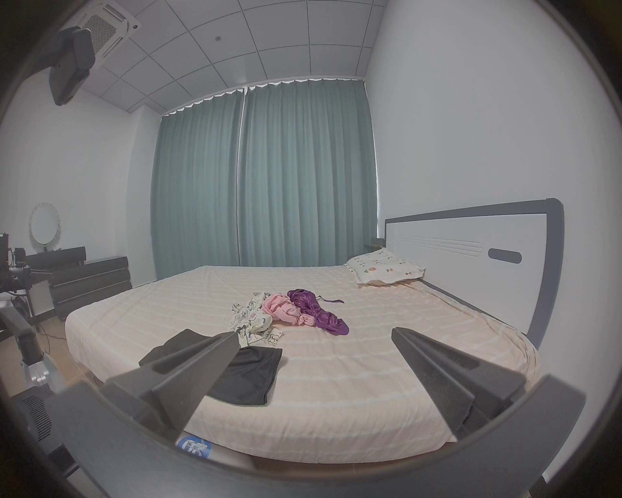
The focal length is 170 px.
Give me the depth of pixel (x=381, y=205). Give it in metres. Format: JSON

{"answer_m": 1.717}

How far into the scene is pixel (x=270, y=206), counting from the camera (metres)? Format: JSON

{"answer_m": 1.942}

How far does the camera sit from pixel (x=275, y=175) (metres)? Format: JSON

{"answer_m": 1.894}

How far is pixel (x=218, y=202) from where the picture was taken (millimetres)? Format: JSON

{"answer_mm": 1962}

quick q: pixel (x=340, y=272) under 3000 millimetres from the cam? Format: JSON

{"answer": true}

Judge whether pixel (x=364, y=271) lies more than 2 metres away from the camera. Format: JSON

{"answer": false}

